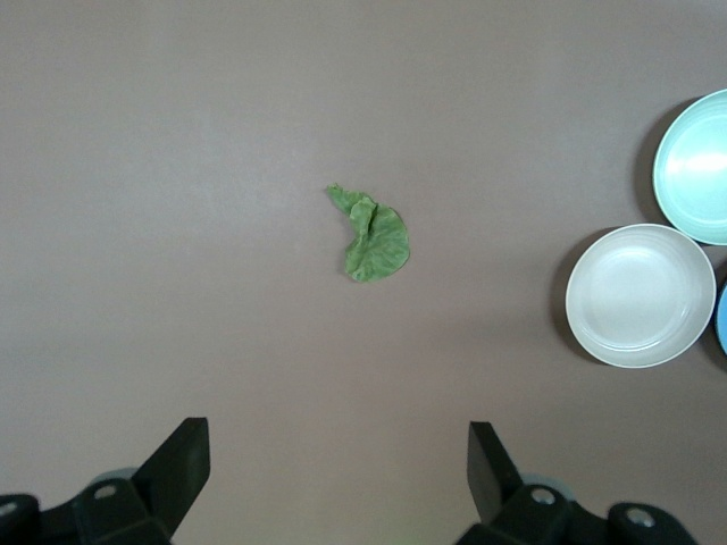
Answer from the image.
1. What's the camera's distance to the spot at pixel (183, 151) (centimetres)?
Roughly 60.9 centimetres.
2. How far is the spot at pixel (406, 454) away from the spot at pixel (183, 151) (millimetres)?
Roughly 544 millimetres.
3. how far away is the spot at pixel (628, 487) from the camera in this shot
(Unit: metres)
Roughly 0.654 metres.
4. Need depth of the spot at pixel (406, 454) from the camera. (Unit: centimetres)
Roughly 66.0 centimetres.
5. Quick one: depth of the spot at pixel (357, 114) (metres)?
Roughly 0.593 metres.
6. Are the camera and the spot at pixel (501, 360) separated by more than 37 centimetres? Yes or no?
Yes.
